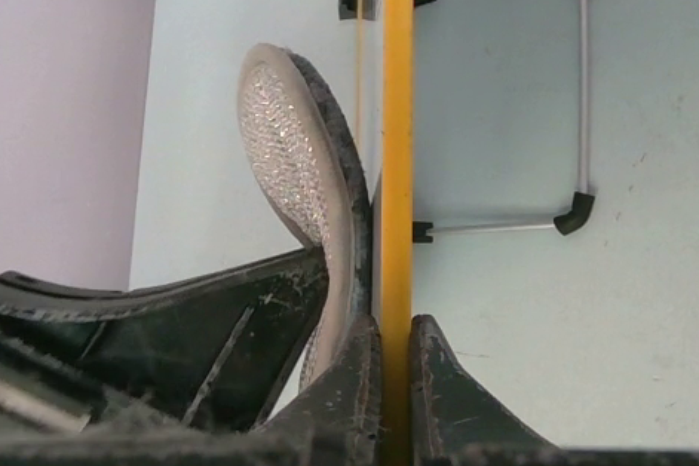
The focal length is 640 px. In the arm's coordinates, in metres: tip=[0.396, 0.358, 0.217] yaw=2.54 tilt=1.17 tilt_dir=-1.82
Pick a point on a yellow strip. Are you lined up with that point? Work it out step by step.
Yellow strip: pixel (396, 9)
Where the gripper would land if it went straight down: (673, 339)
Offset right in the image ≈ 0.020 m (measured in the arm's xy plane; from this camera angle, the point appears left of the landing spot)
Offset up in the image ≈ 0.064 m
Image right, in the arm's axes = (cos(yaw), sin(yaw)) = (cos(2.54), sin(2.54)) = (-0.824, 0.566)
Image up, in the arm's axes = (-sin(yaw), cos(yaw)) = (-0.566, -0.824)
Move = offset right · image right + offset up · image up = 0.020 · (-0.824, 0.566) + 0.064 · (-0.566, -0.824) = (-0.053, -0.041) m
New position = tip + move = (0.396, 0.358) + (-0.053, -0.041) = (0.343, 0.317) m
Distance to move = √((-0.053)² + (-0.041)²) = 0.067 m
Lined up (within 0.02 m)? 0.067 ≥ 0.02, so no
